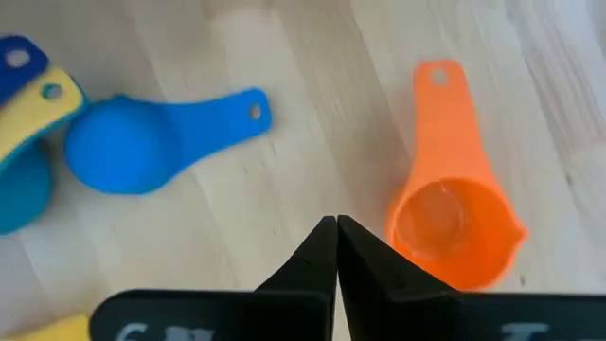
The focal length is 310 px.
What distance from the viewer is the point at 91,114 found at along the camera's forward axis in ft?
0.593

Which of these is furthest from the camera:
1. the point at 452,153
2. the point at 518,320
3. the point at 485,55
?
the point at 485,55

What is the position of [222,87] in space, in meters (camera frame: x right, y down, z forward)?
(-0.057, -0.059, 0.211)

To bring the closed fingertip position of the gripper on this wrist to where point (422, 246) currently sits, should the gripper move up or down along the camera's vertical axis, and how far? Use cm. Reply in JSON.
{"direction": "down", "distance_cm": 3.0}

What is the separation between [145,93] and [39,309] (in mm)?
177

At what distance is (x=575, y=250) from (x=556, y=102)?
102 mm

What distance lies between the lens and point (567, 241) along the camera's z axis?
208mm

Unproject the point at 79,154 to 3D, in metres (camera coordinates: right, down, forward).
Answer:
(-0.138, -0.012, 0.185)

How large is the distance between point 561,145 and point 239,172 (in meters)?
0.221

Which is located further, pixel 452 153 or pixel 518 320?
pixel 452 153

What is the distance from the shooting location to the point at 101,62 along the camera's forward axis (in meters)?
0.213

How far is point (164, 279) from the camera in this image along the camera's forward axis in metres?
0.219

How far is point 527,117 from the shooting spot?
0.205 metres

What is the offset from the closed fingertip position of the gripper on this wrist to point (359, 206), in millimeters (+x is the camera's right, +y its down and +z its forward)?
(27, 3, 102)

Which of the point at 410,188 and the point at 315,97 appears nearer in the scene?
the point at 410,188

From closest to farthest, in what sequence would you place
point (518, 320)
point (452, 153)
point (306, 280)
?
1. point (518, 320)
2. point (306, 280)
3. point (452, 153)

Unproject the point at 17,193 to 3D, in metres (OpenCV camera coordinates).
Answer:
(-0.181, 0.012, 0.191)

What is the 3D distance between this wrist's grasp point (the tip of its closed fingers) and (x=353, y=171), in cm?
10.6

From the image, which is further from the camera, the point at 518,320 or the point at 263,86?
the point at 263,86

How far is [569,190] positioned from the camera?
20.7 centimetres

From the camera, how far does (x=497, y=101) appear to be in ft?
0.675

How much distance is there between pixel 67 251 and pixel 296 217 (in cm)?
16.9

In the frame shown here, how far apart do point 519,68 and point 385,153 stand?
10.6cm

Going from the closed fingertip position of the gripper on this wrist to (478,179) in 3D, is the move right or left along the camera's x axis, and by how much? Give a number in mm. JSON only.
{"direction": "right", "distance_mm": 86}

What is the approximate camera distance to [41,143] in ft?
0.707

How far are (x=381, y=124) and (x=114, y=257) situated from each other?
0.695 ft

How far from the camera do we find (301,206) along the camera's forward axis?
213mm
